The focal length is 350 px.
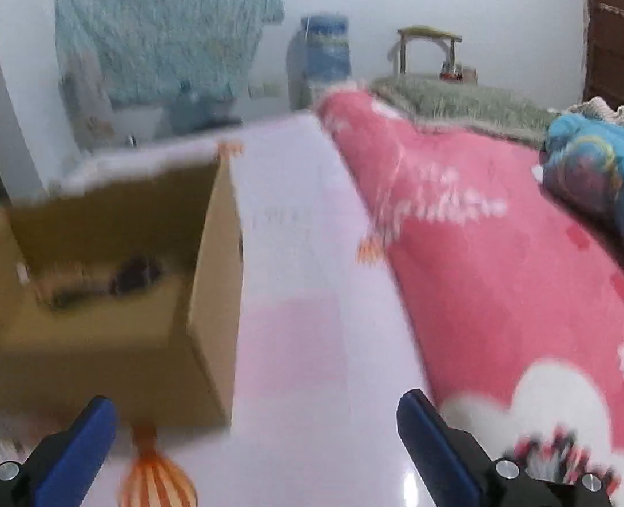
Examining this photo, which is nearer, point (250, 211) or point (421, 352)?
point (421, 352)

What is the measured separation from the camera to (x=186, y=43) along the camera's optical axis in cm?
167.0

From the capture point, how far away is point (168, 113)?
74.60 inches

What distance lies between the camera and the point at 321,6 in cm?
164.9

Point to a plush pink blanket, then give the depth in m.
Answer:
[516, 294], 0.276 m

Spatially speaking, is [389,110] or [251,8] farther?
[251,8]

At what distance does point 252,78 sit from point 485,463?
2140 mm

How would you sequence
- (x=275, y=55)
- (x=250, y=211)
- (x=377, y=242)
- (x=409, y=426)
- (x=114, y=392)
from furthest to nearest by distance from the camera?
(x=275, y=55) > (x=250, y=211) > (x=377, y=242) > (x=114, y=392) > (x=409, y=426)

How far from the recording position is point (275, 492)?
18.8cm

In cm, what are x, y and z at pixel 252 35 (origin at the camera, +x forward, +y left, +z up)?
(171.5, 27.8, 125.8)

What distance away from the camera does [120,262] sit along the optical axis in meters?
0.373

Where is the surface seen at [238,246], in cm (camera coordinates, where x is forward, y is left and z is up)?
(33.2, 7.0, 0.7)

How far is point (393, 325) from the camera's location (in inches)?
11.17

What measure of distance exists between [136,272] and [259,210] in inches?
6.97

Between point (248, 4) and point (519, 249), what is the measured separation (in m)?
1.952

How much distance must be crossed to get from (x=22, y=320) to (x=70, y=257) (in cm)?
10.0

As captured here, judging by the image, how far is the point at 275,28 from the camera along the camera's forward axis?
5.603ft

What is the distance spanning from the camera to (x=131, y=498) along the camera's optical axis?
17.5 cm
